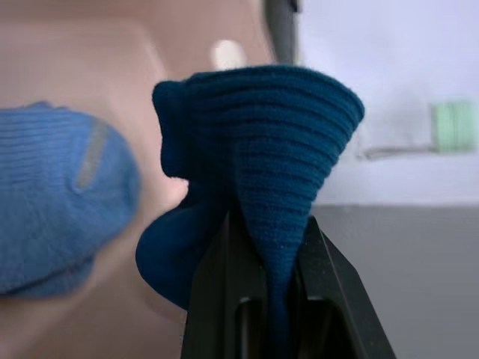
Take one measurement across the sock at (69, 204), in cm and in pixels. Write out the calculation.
Physical size ≈ 9.9 cm
Edge pixels: (69, 110), (69, 290)
Apparent size = 290 − 110 = 180 px
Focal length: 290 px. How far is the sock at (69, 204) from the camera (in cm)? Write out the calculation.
Distance from the camera = focal length × physical size / apparent size = 290 × 9.9 / 180 = 15.9 cm
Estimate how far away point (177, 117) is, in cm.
8.8
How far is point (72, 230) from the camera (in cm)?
14.6
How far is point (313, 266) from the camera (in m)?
0.063
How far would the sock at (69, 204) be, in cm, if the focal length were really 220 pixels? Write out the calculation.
Distance from the camera = focal length × physical size / apparent size = 220 × 9.9 / 180 = 12.1 cm
